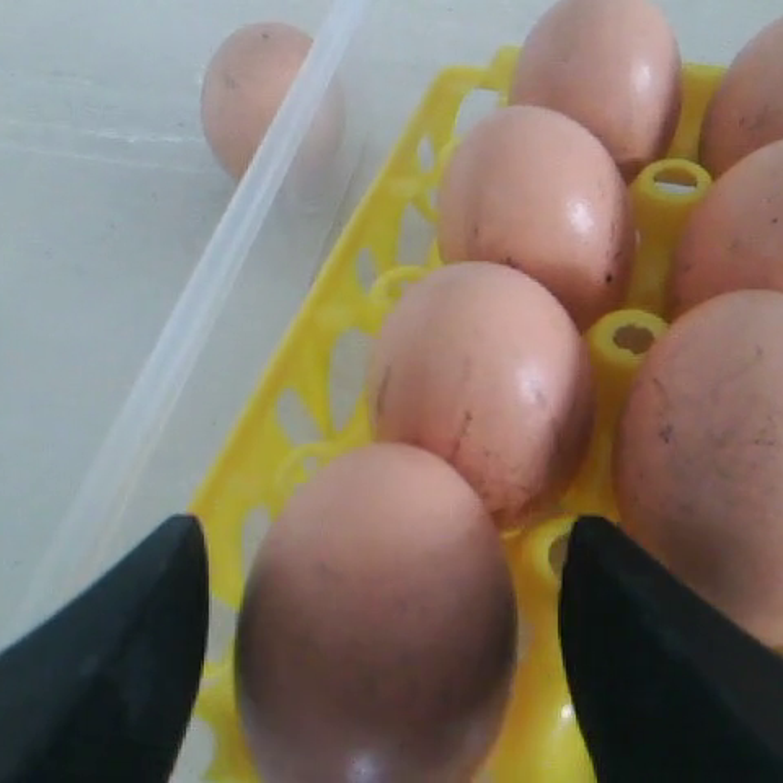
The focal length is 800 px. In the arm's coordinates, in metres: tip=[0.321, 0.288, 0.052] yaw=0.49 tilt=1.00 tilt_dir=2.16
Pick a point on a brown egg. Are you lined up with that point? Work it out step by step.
Brown egg: pixel (379, 628)
Going straight down, the gripper lands at: (388, 571)
Gap right in the image: about 0.000 m
Gap up in the image: about -0.013 m
Image right, in the arm's axes = (cos(yaw), sin(yaw)) = (cos(0.49), sin(0.49)) = (0.882, 0.471)
Image up, in the arm's axes = (-sin(yaw), cos(yaw)) = (-0.471, 0.882)
Move = gap right * image right + gap up * image up = 0.000 * (0.882, 0.471) + (-0.013) * (-0.471, 0.882) = (0.006, -0.011) m
Goal = tip + move = (0.321, 0.288) + (0.006, -0.011) = (0.327, 0.277) m
Length of the move = sqrt(0.006^2 + (-0.011)^2) = 0.013 m
Lined up (within 0.02 m)? 0.013 < 0.02, so yes
